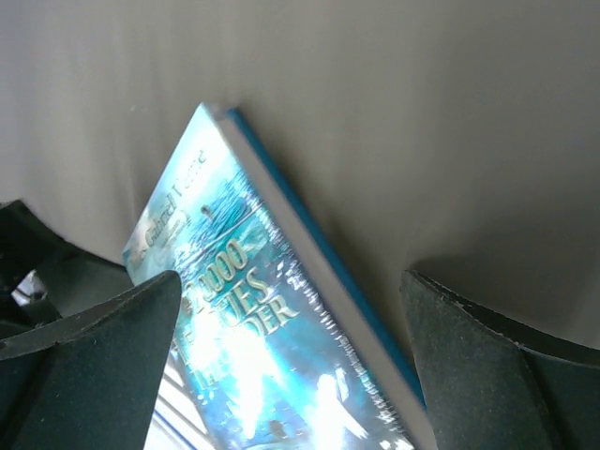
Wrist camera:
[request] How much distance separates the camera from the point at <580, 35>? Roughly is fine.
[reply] 4 inches
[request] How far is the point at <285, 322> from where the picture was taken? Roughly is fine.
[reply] 7 inches
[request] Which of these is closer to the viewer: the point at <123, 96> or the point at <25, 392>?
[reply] The point at <25, 392>
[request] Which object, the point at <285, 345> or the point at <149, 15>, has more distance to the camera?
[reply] The point at <149, 15>
